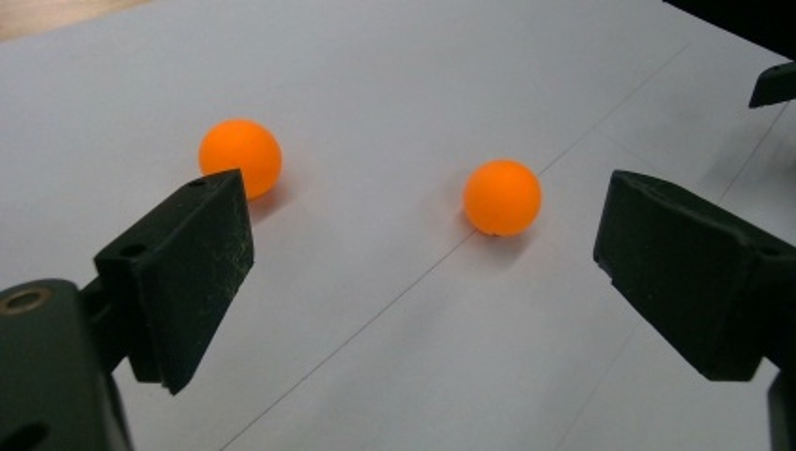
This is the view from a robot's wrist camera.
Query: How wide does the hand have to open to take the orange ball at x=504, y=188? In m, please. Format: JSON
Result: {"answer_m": 0.038}
